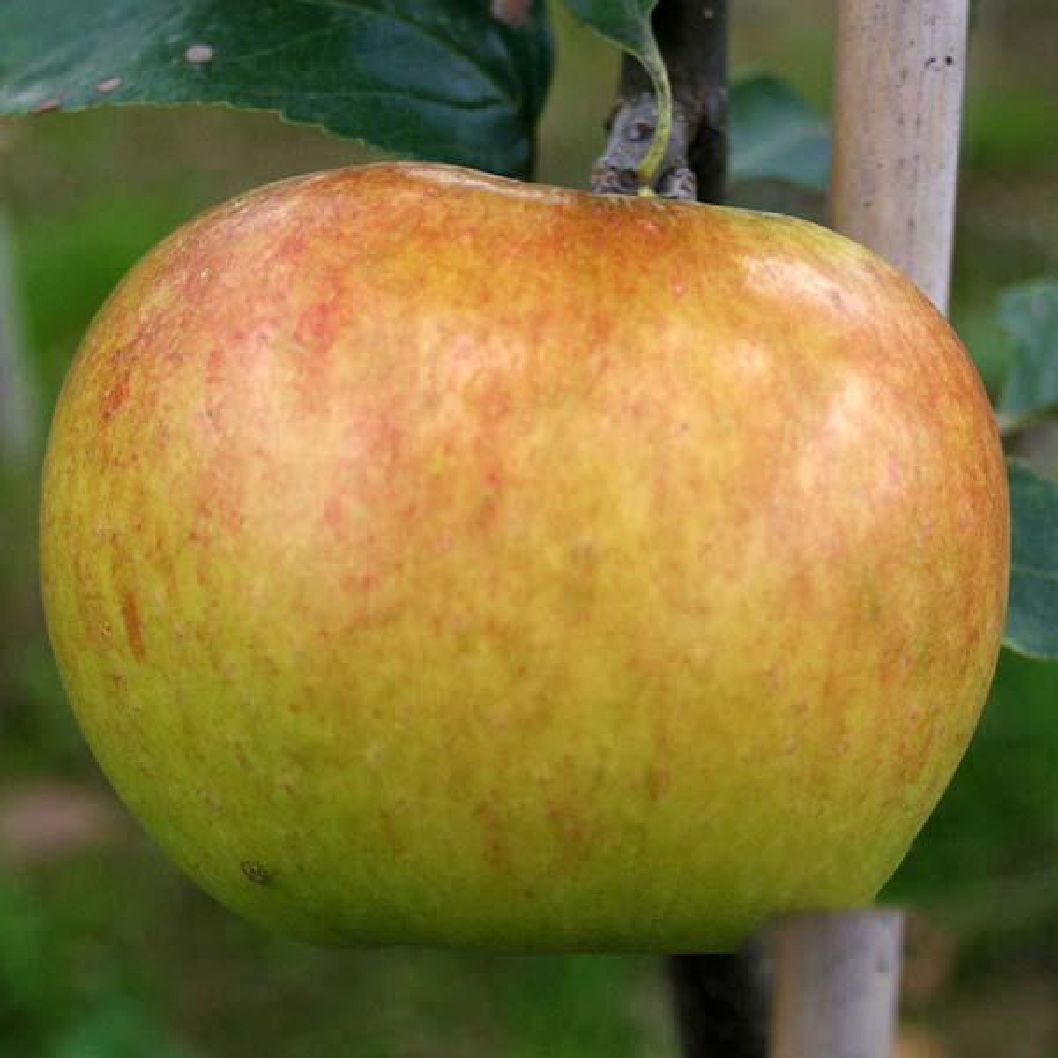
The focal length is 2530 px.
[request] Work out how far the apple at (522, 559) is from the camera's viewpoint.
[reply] 19.3 centimetres
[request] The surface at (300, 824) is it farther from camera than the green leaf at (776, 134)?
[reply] no
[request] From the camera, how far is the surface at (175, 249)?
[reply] 21.4 centimetres
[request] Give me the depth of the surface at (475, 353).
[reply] 19.6 centimetres
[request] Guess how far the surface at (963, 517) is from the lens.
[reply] 20.4 centimetres
